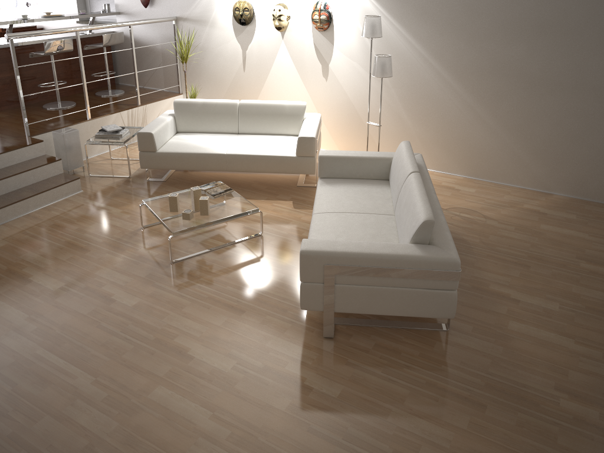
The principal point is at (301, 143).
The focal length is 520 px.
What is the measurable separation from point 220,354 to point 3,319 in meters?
1.44

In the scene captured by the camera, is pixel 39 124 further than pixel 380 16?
Yes

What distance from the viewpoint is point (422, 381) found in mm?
2754

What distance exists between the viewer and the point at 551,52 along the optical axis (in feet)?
15.5

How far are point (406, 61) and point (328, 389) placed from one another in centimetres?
363

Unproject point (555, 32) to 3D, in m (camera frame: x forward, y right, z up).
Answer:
(4.67, 2.29, 1.01)

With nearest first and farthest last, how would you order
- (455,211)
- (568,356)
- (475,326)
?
1. (568,356)
2. (475,326)
3. (455,211)

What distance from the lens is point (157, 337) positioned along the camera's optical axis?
308 cm

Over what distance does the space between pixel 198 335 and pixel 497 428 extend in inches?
66.6

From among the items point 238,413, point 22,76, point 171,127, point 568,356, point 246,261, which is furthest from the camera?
point 22,76

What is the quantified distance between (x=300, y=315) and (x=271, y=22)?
152 inches

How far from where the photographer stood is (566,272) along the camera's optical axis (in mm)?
3745

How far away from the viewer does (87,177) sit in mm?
5475

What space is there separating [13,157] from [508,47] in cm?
487

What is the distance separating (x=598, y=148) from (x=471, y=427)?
3253 millimetres

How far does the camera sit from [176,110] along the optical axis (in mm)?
5645

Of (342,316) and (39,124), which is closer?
(342,316)

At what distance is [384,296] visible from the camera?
2943 millimetres

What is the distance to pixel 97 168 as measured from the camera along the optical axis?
18.8ft

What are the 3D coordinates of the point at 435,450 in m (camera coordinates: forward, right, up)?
(2.36, 0.61, -1.40)

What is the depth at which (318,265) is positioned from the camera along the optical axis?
2.92 m

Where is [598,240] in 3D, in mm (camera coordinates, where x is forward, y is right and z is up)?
(4177, 2397, -785)

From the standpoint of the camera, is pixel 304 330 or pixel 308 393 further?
pixel 304 330
